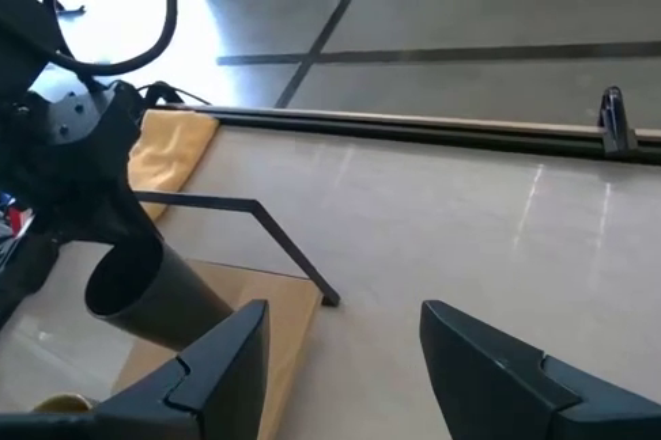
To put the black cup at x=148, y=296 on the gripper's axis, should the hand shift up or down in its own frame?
Down
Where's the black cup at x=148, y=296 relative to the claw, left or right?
Left
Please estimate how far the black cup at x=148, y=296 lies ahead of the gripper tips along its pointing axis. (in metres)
0.193 m
